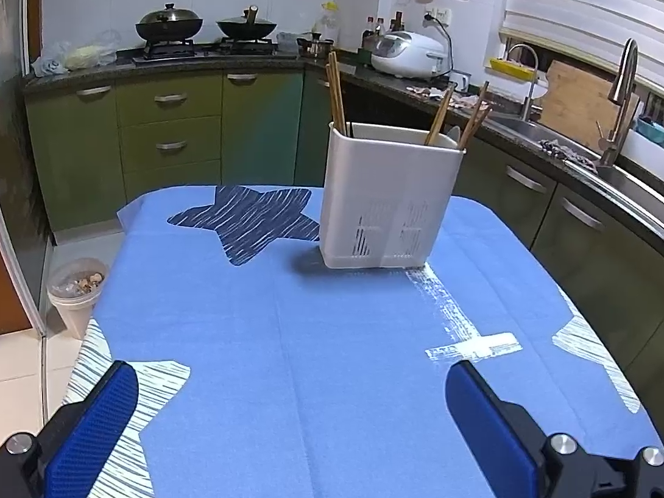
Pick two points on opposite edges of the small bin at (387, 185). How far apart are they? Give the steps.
True span ≈ 16.5 cm
Edges: (384, 267), (398, 127)
Apparent span = √((398 − 384)² + (267 − 127)²) = 141 px
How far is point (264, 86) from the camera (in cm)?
159.2
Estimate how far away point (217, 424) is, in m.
0.263
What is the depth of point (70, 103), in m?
1.239
